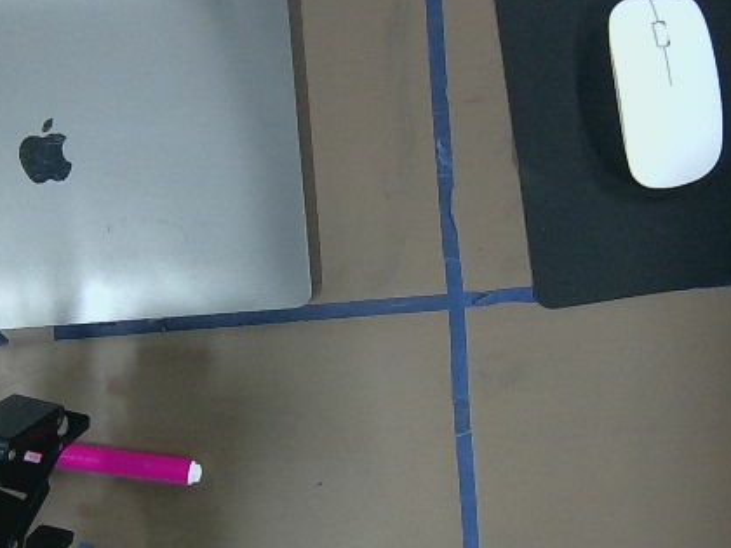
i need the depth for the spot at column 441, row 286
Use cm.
49.8 centimetres.
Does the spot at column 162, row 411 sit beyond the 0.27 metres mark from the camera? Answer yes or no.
Yes.
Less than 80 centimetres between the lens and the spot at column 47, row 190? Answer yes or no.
Yes.
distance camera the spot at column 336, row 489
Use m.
0.507 metres.
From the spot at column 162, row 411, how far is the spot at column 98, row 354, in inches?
2.1 inches.
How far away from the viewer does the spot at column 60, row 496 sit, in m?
0.511 metres.
